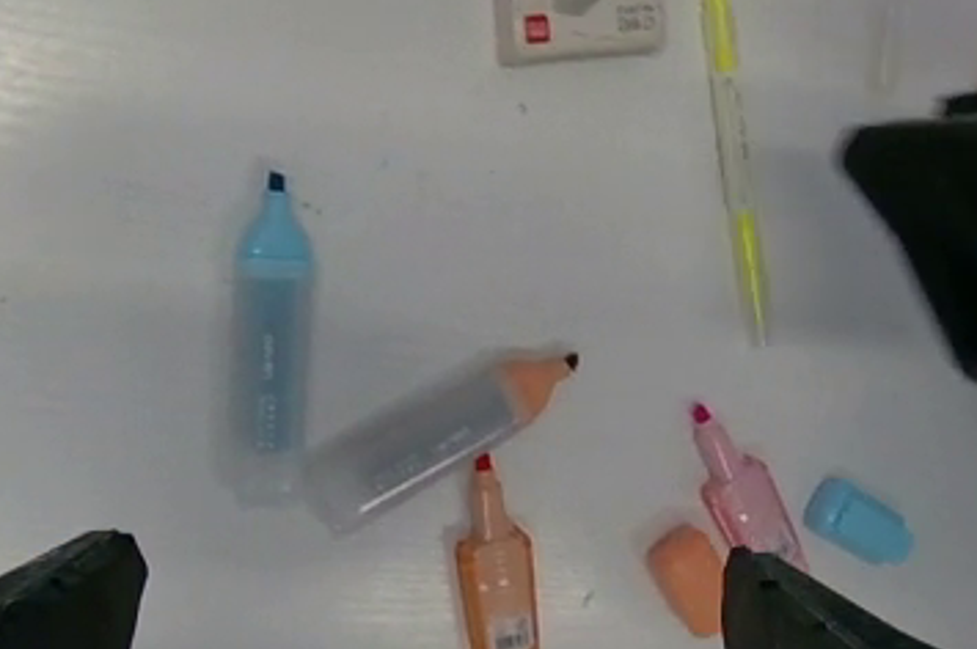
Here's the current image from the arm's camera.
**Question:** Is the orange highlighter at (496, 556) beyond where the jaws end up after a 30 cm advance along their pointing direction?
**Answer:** no

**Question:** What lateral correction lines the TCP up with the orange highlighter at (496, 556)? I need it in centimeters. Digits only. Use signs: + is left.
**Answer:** -1.5

